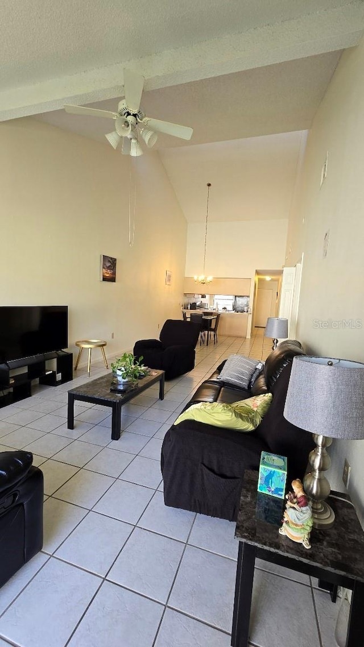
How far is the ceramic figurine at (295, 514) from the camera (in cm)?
96.4
